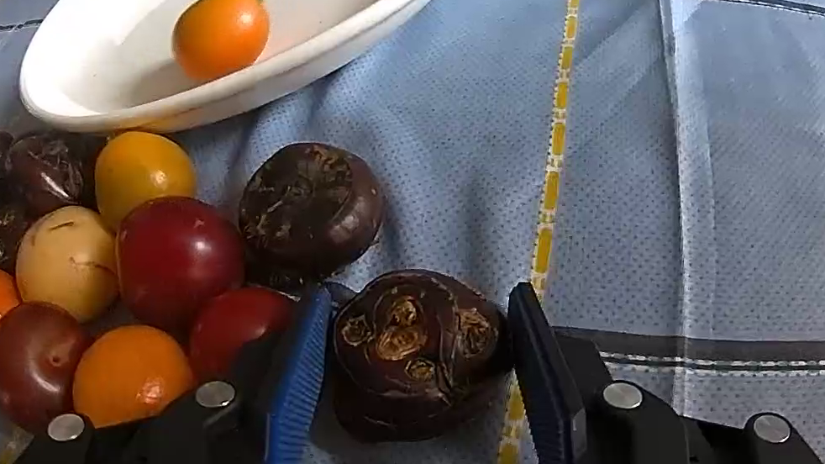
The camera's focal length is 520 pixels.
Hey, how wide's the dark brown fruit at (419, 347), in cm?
Approx. 3.6 centimeters
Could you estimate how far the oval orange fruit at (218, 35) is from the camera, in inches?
Approx. 7.1 inches
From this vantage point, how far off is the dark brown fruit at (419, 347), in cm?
Approx. 9.8 centimeters
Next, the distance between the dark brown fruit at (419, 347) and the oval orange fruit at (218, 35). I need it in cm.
Approx. 14.0 centimeters
